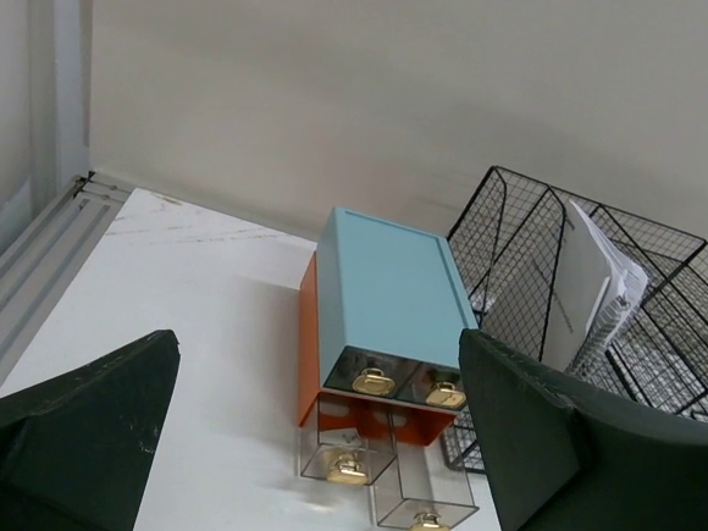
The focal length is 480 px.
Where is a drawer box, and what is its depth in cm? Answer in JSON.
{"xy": [396, 311], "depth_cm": 49.4}
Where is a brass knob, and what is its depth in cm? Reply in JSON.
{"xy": [371, 381], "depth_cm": 45.4}
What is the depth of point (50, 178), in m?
0.786
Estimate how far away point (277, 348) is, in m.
0.598
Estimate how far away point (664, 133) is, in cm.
67.5
